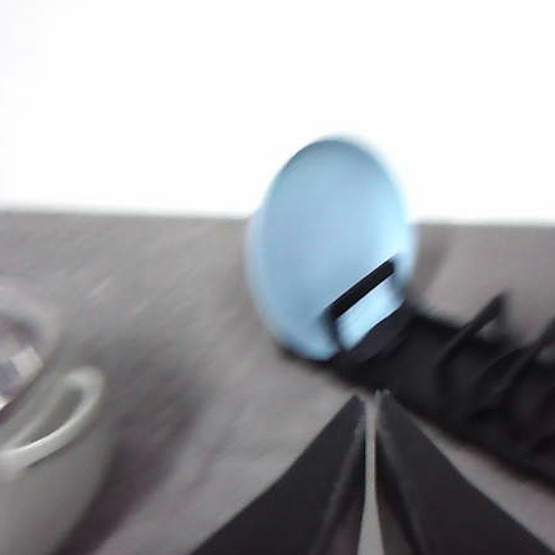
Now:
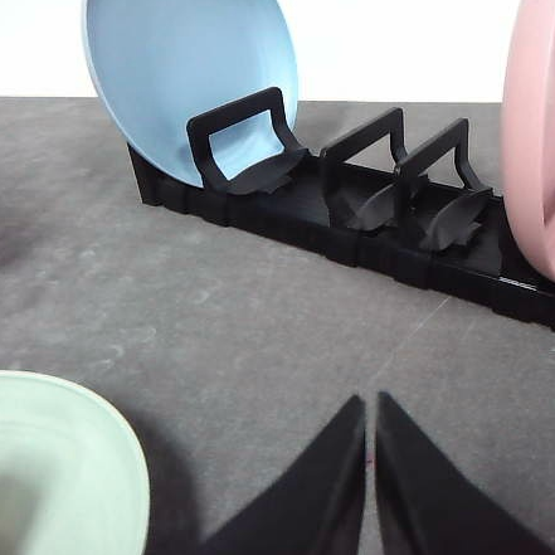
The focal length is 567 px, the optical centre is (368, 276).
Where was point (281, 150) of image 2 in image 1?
[395, 307]
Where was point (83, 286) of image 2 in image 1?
[246, 454]
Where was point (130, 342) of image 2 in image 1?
hidden
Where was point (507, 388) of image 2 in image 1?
out of view
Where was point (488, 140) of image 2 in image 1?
out of view
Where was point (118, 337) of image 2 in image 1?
hidden
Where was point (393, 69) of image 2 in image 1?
[492, 199]
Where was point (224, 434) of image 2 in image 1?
out of view
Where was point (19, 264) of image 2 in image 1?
[194, 426]
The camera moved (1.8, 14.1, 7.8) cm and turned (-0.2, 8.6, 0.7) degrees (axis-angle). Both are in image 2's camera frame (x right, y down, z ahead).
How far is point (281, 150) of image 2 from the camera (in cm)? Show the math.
Same point in image 1: (395, 307)
Lens distortion: small
With the camera's turn undone = (395, 307) rotated by (0.2, -8.6, -0.7) degrees = (310, 305)
Parallax in y = 305 - 150 = 155 px
Pixels from centre = 305 - 276 = 29 px
Depth = (focal length · move down - pixels from centre · move ahead) / parallax = (567 · 14.1 - 29 · 7.8) / 155 = (7994.7 - 226.2) / 155 = 7768.5 / 155 = 50.1 cm
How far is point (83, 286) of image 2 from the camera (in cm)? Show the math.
Same point in image 1: (246, 454)
Lens distortion: small
With the camera's turn undone = (246, 454) rotated by (0.2, -8.6, -0.7) degrees = (156, 462)
Parallax in y = 462 - 286 = 176 px
Pixels from centre = 462 - 276 = 186 px
Depth = (focal length · move down - pixels from centre · move ahead) / parallax = (567 · 14.1 - 186 · 7.8) / 176 = (7994.7 - 1450.8) / 176 = 6543.9 / 176 = 37.2 cm
